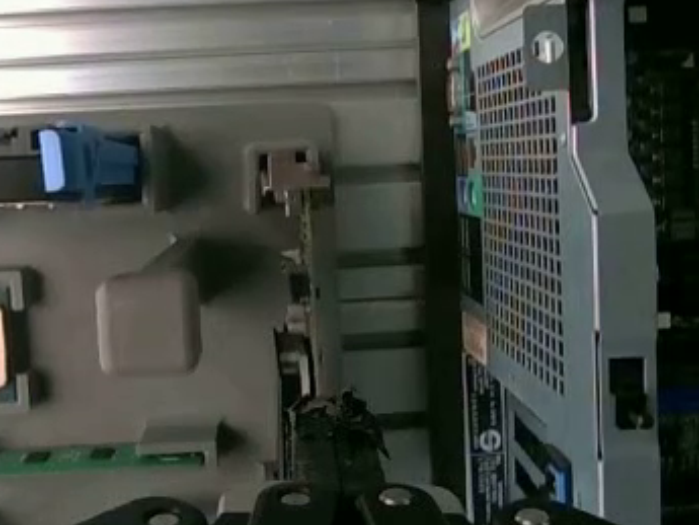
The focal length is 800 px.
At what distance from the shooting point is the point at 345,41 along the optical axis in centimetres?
37.1

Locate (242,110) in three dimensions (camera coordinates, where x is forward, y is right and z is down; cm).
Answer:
(36.7, -5.0, -7.1)

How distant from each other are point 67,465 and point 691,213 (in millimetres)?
304

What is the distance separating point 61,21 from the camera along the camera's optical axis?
358mm

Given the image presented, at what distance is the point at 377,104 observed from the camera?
0.376 m

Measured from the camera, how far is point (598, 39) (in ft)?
0.743

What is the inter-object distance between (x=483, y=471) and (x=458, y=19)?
206 mm

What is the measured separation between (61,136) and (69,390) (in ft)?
0.648

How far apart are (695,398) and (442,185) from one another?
5.99 inches

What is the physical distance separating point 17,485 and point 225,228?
0.514 ft

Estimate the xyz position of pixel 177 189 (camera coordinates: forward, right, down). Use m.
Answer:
(0.367, -0.081, -0.034)

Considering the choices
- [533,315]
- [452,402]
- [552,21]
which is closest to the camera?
[552,21]

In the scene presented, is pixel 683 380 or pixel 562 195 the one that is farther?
pixel 683 380

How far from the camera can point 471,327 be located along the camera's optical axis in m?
0.357

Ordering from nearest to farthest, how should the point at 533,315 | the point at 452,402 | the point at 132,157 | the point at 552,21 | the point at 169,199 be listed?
the point at 552,21 → the point at 533,315 → the point at 132,157 → the point at 169,199 → the point at 452,402

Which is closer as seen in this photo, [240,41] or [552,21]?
[552,21]

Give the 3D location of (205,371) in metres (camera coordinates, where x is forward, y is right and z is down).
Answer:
(0.378, -0.068, 0.051)

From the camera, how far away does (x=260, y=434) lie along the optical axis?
38.5 cm

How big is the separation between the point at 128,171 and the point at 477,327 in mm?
160

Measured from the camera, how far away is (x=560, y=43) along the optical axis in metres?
0.226

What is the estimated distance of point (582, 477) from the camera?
9.41 inches

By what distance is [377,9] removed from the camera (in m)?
0.371

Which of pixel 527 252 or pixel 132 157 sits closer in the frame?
pixel 527 252
